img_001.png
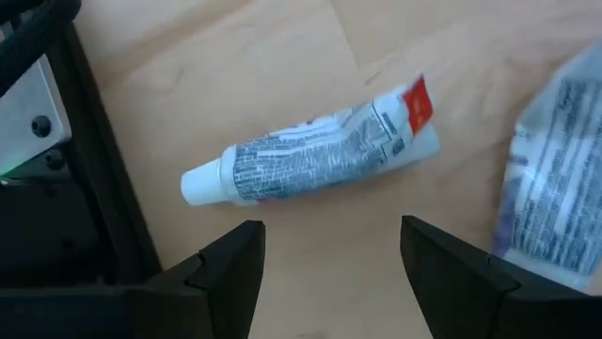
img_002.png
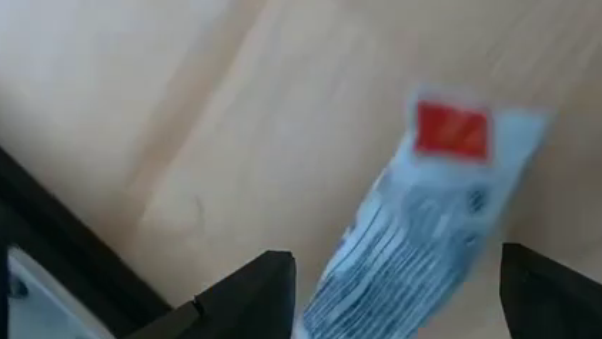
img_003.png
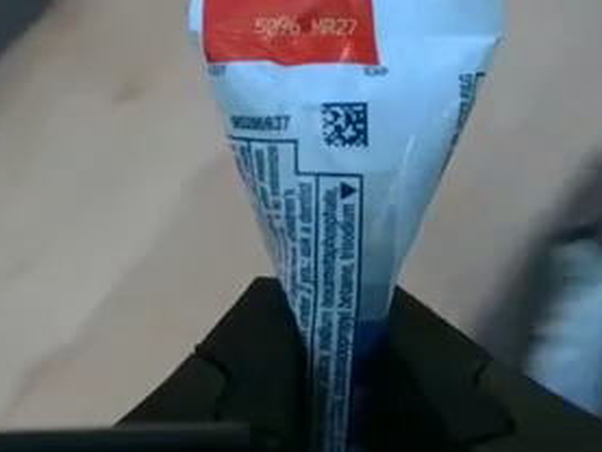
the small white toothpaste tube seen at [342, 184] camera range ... 77 millimetres
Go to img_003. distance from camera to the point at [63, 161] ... 304 millimetres
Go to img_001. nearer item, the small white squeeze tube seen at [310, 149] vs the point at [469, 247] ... the point at [469, 247]
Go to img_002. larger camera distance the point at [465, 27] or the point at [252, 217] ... the point at [252, 217]
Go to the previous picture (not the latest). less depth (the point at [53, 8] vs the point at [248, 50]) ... the point at [248, 50]
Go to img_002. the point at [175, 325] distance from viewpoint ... 69 millimetres
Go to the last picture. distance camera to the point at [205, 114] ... 307 millimetres
